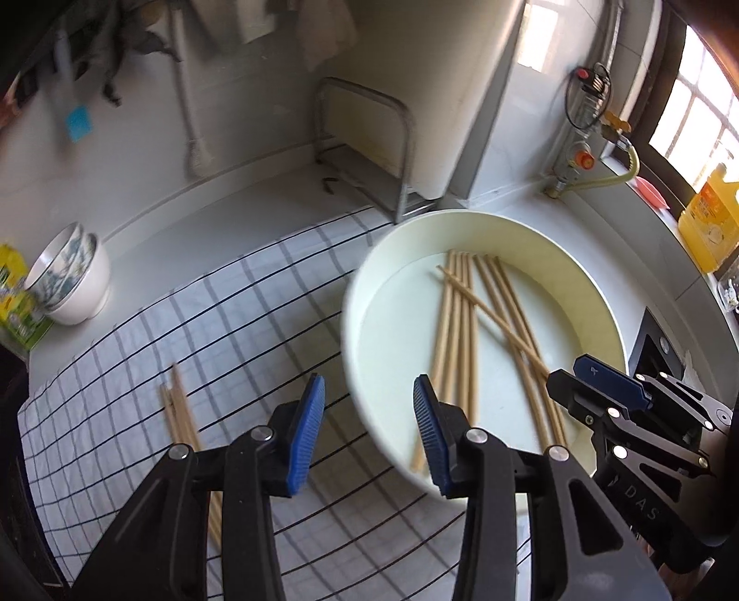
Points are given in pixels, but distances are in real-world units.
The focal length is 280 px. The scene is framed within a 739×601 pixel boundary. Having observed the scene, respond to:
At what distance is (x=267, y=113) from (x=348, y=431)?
1.422 ft

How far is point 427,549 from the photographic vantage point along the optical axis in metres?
0.17

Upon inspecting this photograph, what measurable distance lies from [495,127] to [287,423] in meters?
0.35

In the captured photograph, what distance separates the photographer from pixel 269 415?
9.21 inches

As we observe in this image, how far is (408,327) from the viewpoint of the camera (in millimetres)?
263

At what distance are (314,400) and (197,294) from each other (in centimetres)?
24.3

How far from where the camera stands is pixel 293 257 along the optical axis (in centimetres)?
30.0

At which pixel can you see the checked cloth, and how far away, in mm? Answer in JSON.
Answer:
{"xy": [231, 323], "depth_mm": 277}

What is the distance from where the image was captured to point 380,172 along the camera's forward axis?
0.40m

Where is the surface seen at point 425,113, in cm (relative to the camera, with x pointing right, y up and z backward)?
(5.8, 19.9, -23.3)

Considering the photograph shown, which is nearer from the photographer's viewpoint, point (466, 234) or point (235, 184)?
point (466, 234)

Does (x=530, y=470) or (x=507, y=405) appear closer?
(x=530, y=470)

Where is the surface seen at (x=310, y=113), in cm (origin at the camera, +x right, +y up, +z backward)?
(-9.4, 31.6, -37.0)

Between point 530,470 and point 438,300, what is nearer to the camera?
point 530,470

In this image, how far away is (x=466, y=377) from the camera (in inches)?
9.27

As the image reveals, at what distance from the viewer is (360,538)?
18.2 centimetres

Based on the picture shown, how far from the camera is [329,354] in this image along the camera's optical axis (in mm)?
270

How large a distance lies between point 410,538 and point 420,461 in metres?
0.08
